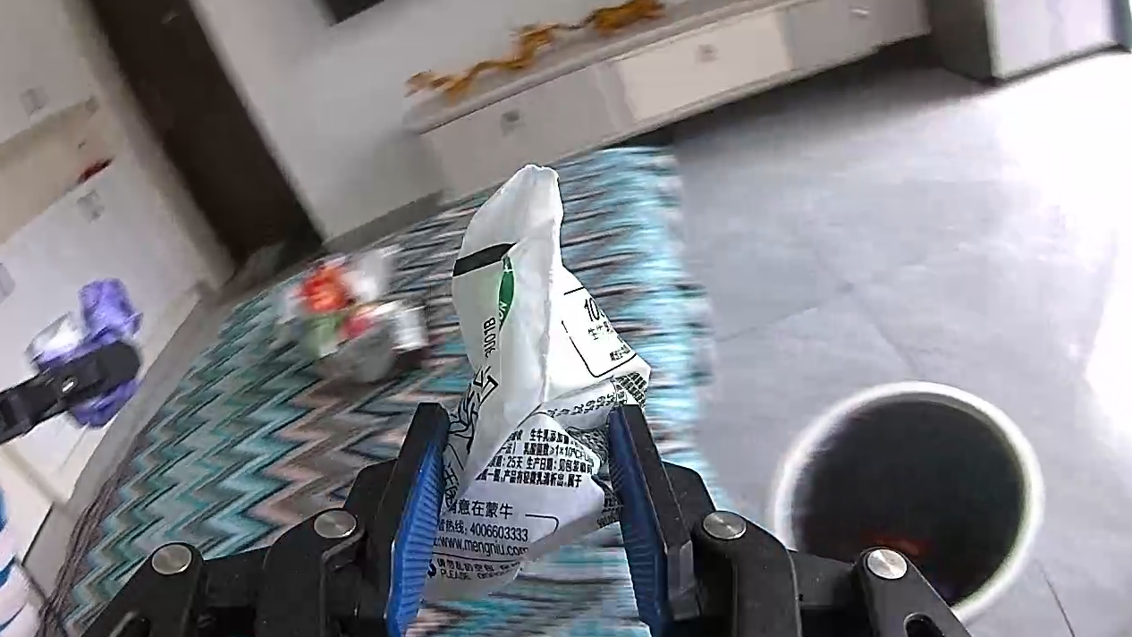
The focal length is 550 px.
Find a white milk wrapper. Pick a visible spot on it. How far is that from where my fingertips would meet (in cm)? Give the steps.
Where the fingertips would meet: at (533, 432), depth ≈ 12.9 cm
White milk wrapper: at (524, 455), depth ≈ 10.6 cm
Ahead = object depth - fingertip depth = 10.6 - 12.9 = -2.3 cm
Right of the fingertips ≈ -0.2 cm
Down from the fingertips ≈ -0.1 cm
Total distance = √(ahead² + right² + down²) = √((-2.3)² + (-0.2)² + (-0.1)²) = 2.3 cm
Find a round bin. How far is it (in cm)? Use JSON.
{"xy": [926, 472], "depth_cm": 42.3}
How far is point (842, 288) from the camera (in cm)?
90.5
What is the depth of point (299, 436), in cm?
38.8
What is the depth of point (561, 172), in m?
0.588
